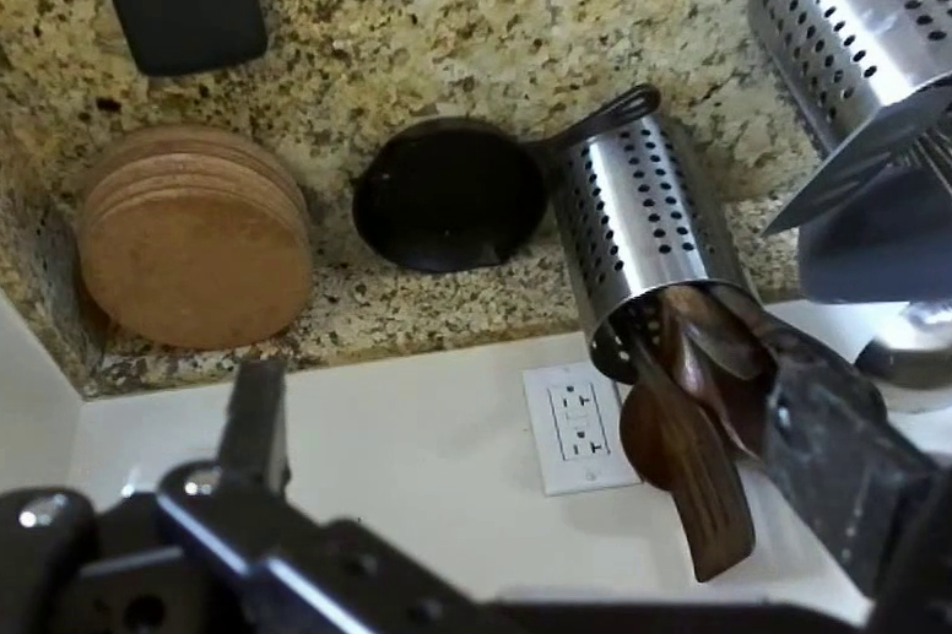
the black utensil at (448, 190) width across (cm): 15.5
